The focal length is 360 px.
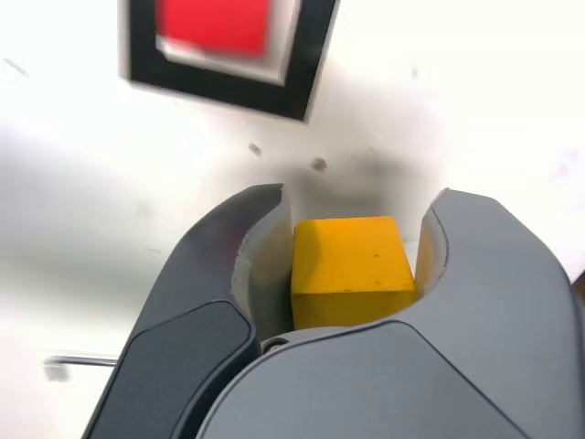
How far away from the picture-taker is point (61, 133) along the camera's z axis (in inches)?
7.79

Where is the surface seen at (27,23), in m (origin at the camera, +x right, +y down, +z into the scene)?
(-0.124, -0.093, 0.168)

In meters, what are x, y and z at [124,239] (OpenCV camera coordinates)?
(-0.110, 0.013, 0.238)

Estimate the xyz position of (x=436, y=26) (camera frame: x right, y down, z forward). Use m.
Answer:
(0.071, -0.094, 0.172)

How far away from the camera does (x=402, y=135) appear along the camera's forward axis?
20.2 cm

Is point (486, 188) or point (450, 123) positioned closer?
point (450, 123)

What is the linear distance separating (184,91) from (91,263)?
0.470ft

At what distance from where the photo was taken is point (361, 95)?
189 mm

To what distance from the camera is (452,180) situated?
0.714ft

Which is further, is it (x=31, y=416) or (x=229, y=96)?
(x=31, y=416)

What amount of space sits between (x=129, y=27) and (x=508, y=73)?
19.2cm

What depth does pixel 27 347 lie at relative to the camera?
11.73 inches

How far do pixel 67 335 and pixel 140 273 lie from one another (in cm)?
10.1

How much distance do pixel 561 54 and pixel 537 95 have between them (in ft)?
0.07

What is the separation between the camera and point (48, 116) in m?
0.19

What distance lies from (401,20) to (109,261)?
232 millimetres

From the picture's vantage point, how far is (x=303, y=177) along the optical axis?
21.5 cm

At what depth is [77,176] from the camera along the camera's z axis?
0.21 metres

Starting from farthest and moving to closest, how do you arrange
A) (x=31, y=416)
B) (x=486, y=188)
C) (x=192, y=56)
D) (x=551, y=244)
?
(x=31, y=416) → (x=551, y=244) → (x=486, y=188) → (x=192, y=56)

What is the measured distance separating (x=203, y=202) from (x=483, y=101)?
0.17 meters

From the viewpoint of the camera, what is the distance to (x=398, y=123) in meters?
0.20

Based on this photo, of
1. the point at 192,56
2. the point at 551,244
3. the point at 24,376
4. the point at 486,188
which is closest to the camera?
the point at 192,56

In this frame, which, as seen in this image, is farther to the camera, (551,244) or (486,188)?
(551,244)
